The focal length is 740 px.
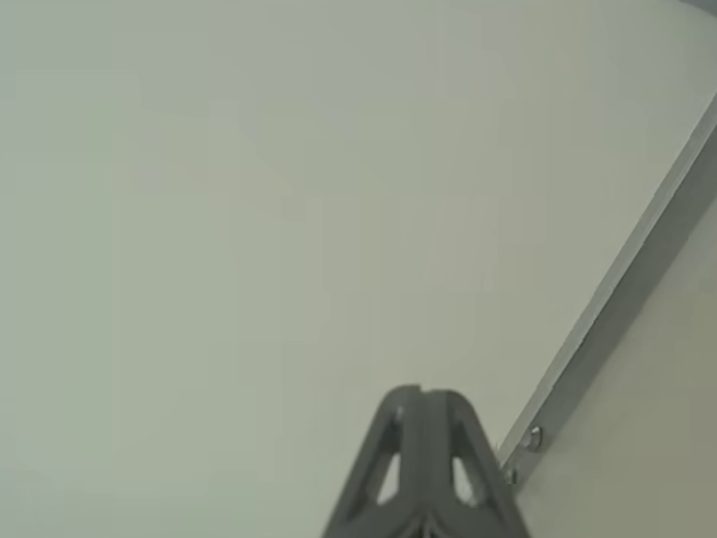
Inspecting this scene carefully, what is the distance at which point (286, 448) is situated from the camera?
950 mm

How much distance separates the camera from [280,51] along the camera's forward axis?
72.2 cm

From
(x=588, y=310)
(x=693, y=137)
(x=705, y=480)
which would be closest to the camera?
(x=705, y=480)

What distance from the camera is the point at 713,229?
80.4 cm

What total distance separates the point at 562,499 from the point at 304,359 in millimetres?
381

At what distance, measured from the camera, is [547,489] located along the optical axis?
961mm

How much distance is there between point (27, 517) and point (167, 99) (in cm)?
61.6

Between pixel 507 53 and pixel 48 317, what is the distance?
0.569m

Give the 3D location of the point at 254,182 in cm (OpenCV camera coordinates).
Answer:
(-10.6, -8.7, 78.1)

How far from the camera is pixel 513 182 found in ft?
2.593

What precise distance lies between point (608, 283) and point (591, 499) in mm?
264

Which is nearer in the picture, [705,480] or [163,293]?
[705,480]

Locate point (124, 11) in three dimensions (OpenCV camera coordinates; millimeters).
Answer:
(-210, -231, 702)

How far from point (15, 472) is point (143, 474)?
0.161 meters

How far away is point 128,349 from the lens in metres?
0.870

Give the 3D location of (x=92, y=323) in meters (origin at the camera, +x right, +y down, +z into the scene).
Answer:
(-0.301, 0.064, 0.850)

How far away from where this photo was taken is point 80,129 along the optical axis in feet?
2.456

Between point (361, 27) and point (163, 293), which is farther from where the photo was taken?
point (163, 293)

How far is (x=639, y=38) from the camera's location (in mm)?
726

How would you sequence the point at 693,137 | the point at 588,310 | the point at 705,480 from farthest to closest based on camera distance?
the point at 588,310 → the point at 693,137 → the point at 705,480

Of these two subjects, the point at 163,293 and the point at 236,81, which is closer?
the point at 236,81

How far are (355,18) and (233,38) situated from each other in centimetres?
11.5

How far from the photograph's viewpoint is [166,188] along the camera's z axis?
30.71 inches
